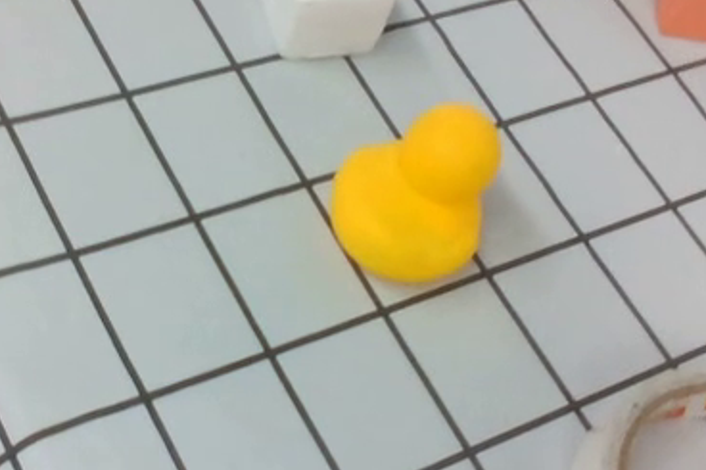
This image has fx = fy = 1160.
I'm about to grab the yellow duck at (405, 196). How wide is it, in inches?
1.8 inches
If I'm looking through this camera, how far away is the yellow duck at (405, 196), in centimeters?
35.2 centimeters
